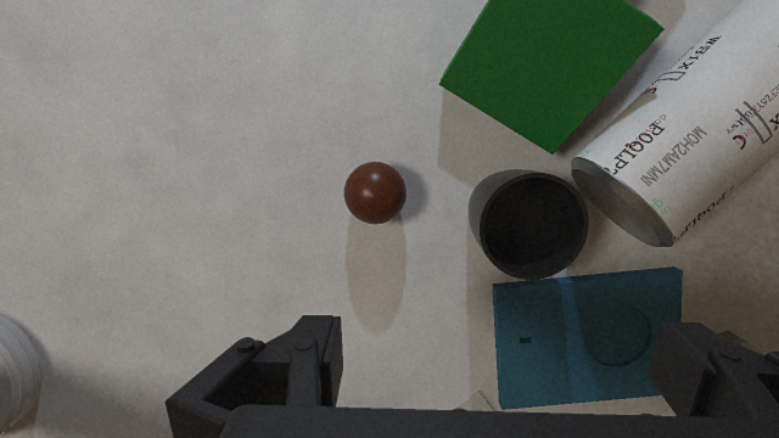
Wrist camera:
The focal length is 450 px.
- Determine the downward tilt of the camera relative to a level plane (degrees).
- Approx. 79 degrees.
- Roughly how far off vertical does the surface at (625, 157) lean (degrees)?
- Approx. 41 degrees.
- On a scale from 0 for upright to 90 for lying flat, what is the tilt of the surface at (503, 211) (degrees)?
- Approx. 90 degrees.
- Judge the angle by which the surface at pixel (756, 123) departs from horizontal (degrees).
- Approx. 1 degree.
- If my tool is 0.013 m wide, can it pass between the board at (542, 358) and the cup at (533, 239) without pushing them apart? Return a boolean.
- True
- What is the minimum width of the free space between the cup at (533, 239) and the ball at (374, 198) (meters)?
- Approx. 0.036 m.
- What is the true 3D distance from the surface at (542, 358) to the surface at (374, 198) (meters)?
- Approx. 0.150 m.
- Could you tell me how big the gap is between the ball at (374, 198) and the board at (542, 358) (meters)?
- Approx. 0.077 m.
